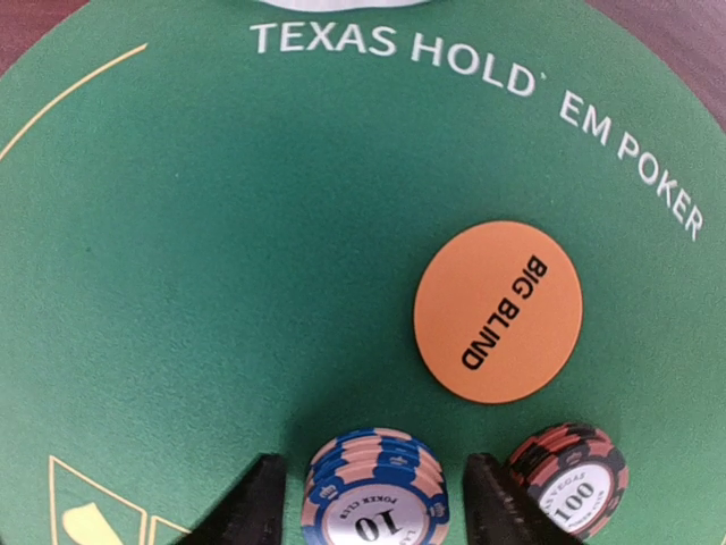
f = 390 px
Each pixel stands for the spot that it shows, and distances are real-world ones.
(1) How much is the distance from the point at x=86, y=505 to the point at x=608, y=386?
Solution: ~18.4 centimetres.
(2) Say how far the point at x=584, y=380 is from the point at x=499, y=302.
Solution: ~4.1 centimetres.
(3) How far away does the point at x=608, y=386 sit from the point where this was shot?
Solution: ~10.2 centimetres.
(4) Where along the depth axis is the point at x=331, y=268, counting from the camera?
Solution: ~9.8 centimetres.
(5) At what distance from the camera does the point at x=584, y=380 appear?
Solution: ~10.1 centimetres.
